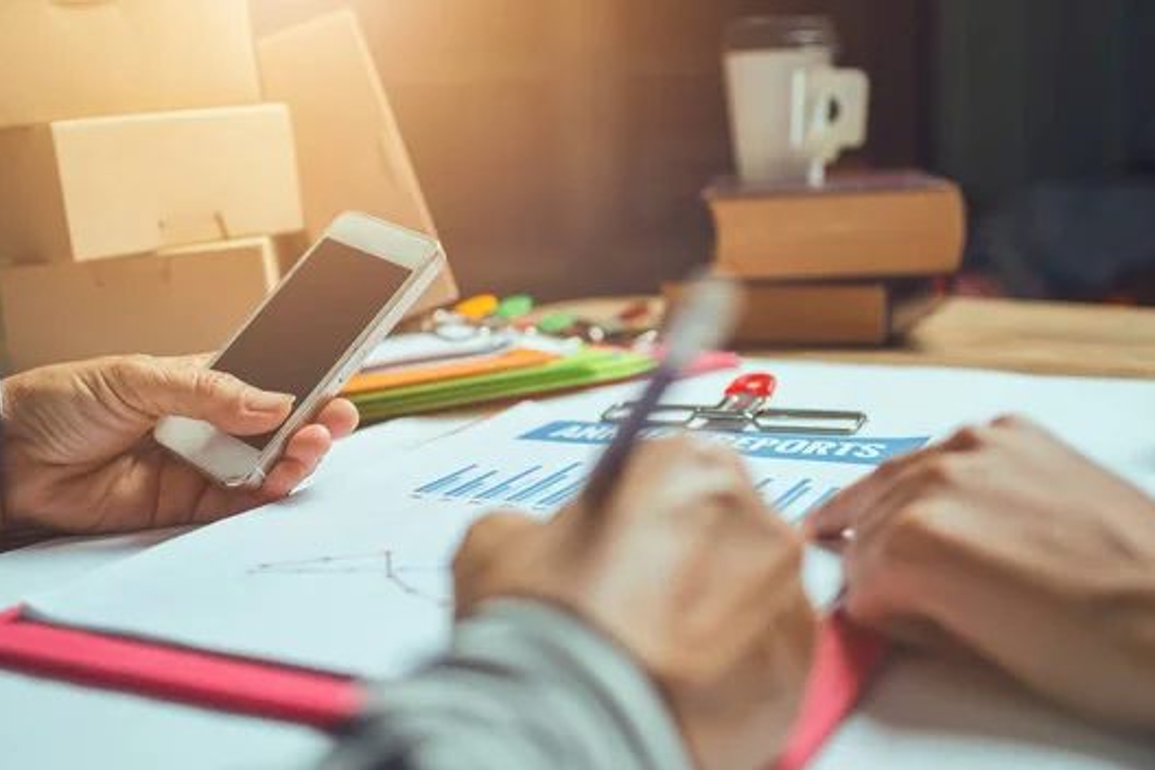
Find the depth of the black pen at (x=677, y=355). Answer in cm.

51.8

Could a parallel gripper set to 8 centimetres close around the white smartphone at (x=311, y=337)?

yep

What is the depth value of the binder clip at (x=749, y=414), in cm?

85.4

The black pen at (x=677, y=355) and the binder clip at (x=749, y=414): distance, in cm?

34.1

The white smartphone at (x=311, y=337) is how far from the camera, in cm?

81.1

